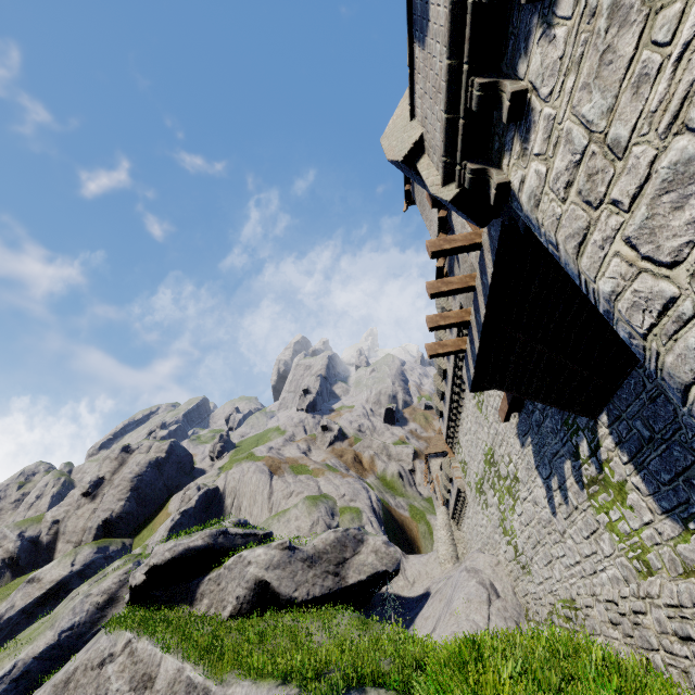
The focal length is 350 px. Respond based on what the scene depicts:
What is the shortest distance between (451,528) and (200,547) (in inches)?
960

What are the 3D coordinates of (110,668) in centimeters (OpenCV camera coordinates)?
(-1246, 1685, 1825)

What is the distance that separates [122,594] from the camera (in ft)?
107

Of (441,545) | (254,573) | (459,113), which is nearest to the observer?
(459,113)

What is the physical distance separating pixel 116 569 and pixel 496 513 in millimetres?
37897

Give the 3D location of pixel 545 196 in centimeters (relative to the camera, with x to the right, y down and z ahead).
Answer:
(217, -166, 380)

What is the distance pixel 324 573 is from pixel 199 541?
30.5 feet

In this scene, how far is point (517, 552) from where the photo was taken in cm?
1842

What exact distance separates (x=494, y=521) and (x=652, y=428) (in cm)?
1711

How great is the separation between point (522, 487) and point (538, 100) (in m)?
16.5

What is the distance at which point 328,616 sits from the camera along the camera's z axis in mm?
21125

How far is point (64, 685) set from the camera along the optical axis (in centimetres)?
1956

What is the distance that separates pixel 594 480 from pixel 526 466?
17.0ft

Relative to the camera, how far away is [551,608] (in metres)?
14.7

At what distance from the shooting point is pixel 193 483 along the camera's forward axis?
5362 cm

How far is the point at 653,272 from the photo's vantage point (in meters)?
2.60

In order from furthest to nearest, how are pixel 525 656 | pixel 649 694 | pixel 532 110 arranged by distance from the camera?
pixel 525 656
pixel 649 694
pixel 532 110

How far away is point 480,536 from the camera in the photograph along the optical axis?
26625mm

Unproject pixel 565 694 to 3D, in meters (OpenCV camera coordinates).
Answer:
(4.46, 7.10, 7.11)

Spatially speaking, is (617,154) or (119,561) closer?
(617,154)

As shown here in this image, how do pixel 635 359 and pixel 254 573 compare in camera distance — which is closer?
pixel 635 359

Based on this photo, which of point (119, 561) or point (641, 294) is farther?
point (119, 561)

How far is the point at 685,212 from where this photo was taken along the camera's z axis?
2266mm
